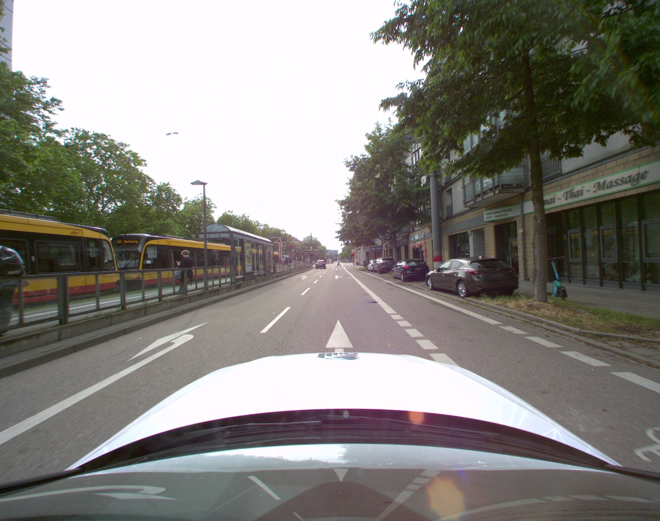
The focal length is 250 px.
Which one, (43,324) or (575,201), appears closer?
(43,324)

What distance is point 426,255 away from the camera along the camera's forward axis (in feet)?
81.9

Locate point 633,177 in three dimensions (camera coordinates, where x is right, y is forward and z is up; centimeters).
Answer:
(900, 744, 244)

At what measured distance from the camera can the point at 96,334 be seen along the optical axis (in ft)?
15.6

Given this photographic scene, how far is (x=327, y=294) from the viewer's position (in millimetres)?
10914

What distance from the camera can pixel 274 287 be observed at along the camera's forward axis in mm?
14392

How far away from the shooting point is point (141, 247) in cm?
1448

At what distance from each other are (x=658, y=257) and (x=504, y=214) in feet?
19.7

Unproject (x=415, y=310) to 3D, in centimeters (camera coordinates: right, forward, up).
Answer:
(231, 702, -144)

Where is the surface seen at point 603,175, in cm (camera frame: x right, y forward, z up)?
(907, 831, 279)

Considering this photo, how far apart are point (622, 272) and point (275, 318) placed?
11461 mm

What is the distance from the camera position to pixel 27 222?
8.89 meters

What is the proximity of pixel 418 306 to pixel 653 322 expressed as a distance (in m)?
4.59

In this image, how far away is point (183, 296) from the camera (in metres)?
8.17

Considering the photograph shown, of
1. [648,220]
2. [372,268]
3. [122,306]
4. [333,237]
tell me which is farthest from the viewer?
[333,237]

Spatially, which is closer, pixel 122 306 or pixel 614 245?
pixel 122 306

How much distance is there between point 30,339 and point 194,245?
1660 centimetres

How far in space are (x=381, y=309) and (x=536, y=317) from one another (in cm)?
356

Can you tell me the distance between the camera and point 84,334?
478 cm

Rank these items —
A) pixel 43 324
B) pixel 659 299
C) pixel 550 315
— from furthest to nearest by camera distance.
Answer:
pixel 659 299
pixel 550 315
pixel 43 324

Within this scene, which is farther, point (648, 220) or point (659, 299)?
point (648, 220)

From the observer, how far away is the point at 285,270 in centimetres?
2505

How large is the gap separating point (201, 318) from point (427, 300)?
719 centimetres
